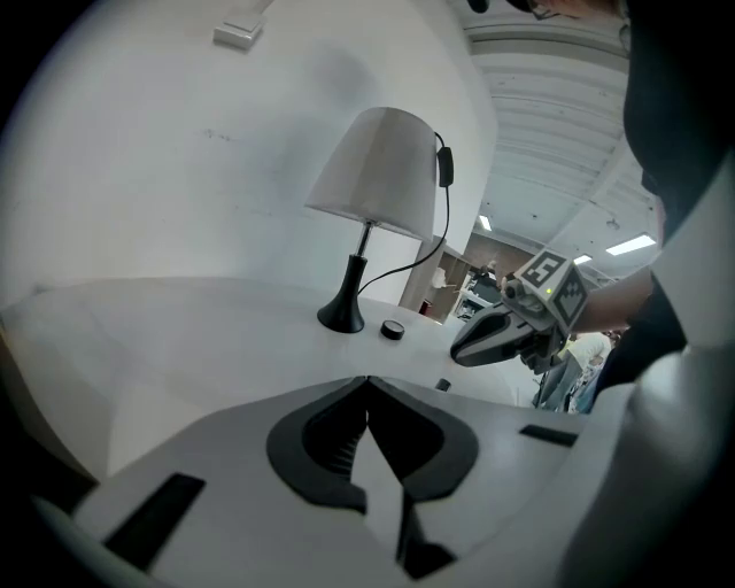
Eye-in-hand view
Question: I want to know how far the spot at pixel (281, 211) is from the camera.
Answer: 39 centimetres

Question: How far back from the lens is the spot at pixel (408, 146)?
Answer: 18 centimetres

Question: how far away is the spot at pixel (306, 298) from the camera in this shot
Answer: 40 centimetres

